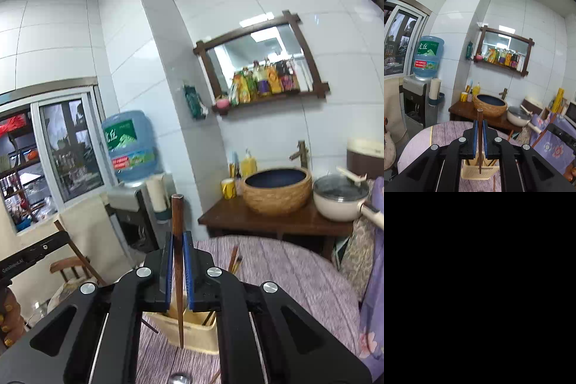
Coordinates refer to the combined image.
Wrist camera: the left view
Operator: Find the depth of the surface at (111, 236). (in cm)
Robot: 108.1 cm
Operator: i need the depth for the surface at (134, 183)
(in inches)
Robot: 37.6 in
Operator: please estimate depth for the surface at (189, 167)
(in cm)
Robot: 96.4 cm
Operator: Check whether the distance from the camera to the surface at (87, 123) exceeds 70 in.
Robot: no
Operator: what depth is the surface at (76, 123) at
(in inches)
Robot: 37.3 in
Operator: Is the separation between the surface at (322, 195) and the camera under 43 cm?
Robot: no
